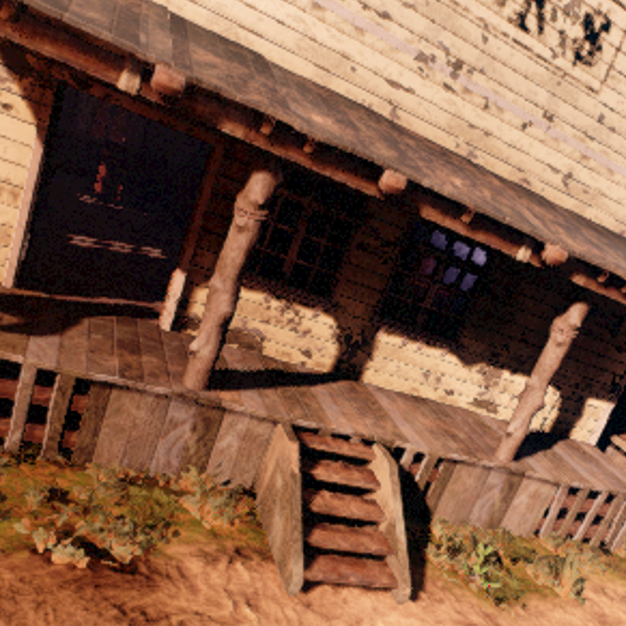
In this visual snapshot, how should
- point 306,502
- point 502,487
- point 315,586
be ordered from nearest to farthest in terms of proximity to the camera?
point 315,586 → point 306,502 → point 502,487

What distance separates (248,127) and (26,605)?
415 centimetres

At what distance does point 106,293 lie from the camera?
9.45m

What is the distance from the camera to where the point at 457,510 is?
8.42 metres

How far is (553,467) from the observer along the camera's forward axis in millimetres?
8994

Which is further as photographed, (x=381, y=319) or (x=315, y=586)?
(x=381, y=319)

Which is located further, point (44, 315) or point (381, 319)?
point (381, 319)

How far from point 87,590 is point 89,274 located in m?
5.47

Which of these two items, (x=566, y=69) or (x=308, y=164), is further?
(x=566, y=69)

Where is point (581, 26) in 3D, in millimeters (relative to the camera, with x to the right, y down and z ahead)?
(3459, -3550, 9017)

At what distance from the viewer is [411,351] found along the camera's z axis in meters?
9.76

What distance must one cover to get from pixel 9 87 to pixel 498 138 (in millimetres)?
5443

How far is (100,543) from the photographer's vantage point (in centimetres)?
590

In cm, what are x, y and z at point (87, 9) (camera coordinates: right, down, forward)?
(-163, -222, 615)

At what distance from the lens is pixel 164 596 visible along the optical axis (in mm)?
5480

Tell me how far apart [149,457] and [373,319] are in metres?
3.57

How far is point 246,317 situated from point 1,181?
284 centimetres

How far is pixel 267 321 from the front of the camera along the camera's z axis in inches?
359

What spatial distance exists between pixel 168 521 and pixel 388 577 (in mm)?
2136

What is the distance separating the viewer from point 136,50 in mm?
5884

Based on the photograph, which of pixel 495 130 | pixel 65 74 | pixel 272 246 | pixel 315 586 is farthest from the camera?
pixel 272 246

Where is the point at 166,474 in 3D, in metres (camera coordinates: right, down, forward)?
(-1.45, 1.70, 7.23)

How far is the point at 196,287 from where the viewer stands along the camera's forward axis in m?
8.82
